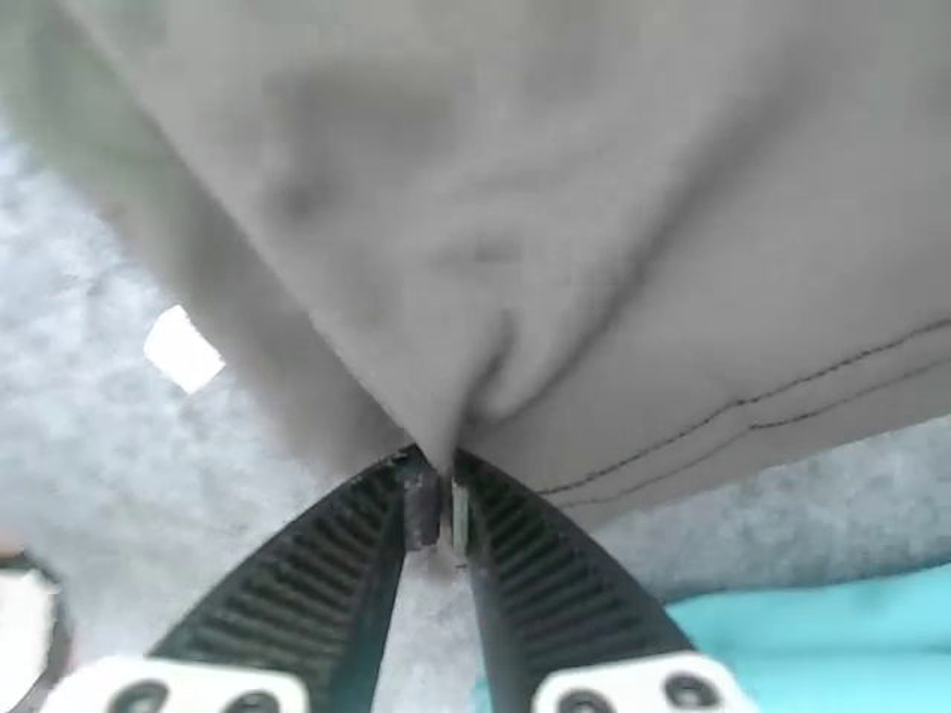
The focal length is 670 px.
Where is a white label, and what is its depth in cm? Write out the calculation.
Position in the image: (183, 351)
Edge pixels: (155, 324), (211, 379)
Size in pixels = √((211 - 155)² + (379 - 324)²) = 78 px
True size ≈ 1.7 cm
Distance = focal length · true size / size in pixels = 670 · 1.7 / 78 = 14.6 cm
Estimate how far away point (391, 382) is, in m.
0.14
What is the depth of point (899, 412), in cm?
13.4
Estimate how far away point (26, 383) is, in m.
0.16
